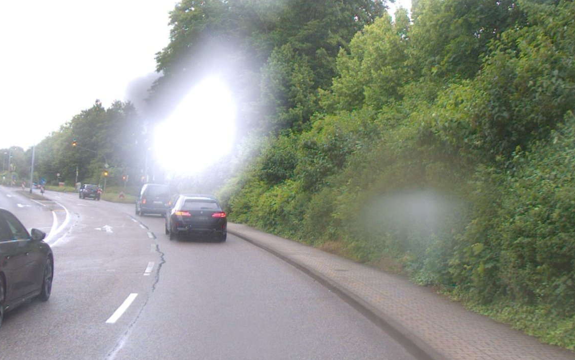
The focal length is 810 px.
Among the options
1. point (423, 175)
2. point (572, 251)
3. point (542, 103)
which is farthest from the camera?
point (423, 175)

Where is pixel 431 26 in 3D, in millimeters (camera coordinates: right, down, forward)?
(4478, -4531, 25340)

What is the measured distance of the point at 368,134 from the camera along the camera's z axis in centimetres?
2413

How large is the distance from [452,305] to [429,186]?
5083mm

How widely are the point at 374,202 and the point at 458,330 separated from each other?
11.3 m

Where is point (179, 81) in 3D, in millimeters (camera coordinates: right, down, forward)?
(-7811, -6797, 59305)

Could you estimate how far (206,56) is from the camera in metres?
58.0

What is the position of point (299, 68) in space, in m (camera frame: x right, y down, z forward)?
(0.73, -6.57, 50.57)

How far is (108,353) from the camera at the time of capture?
323 inches

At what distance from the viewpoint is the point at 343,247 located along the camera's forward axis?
2243cm

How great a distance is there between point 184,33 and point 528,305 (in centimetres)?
5313

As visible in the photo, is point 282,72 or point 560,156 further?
point 282,72

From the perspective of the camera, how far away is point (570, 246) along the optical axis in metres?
8.82

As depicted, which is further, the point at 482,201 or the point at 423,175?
the point at 423,175

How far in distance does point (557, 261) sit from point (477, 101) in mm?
3584

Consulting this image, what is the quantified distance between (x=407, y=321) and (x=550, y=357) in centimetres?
239

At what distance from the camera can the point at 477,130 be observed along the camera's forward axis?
13371 mm

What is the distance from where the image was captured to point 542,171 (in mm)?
10000

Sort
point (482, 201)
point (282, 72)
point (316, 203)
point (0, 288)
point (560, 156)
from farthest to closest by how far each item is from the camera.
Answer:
point (282, 72)
point (316, 203)
point (482, 201)
point (560, 156)
point (0, 288)

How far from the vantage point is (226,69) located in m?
56.8

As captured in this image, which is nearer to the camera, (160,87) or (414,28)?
(414,28)

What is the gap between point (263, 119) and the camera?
50.4 m

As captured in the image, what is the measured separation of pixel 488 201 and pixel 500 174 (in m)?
0.55
